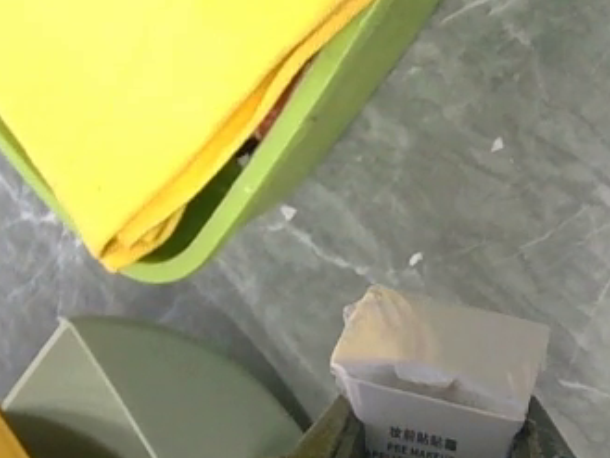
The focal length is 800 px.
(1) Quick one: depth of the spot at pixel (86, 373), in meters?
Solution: 0.412 meters.
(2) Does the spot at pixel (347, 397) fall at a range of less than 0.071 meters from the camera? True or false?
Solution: False.
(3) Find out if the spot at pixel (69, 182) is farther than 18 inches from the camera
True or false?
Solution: False.
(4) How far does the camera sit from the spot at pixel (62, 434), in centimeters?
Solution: 46.1 centimeters.
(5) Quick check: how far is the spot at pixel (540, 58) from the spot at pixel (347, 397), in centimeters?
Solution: 20.2 centimeters.
